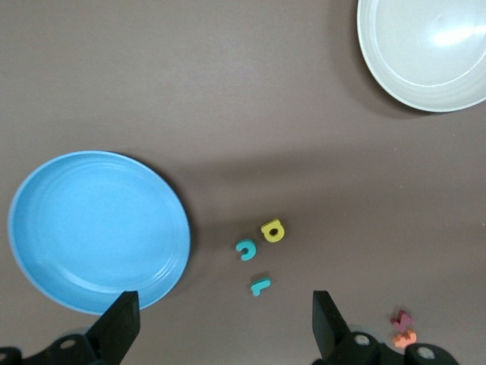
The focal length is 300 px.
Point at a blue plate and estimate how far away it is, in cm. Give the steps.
Location: (95, 228)
Opposite edges: (10, 243), (187, 220)
Size in pixels = √((187 - 10)² + (243 - 220)²) = 178 px
True size ≈ 19.8 cm
Depth = focal length × true size / size in pixels = 300 × 19.8 / 178 = 33.4 cm
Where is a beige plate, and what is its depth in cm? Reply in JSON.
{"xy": [429, 53], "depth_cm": 31.9}
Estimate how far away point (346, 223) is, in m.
0.367
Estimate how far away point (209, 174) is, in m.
0.345
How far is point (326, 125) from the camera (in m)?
0.339
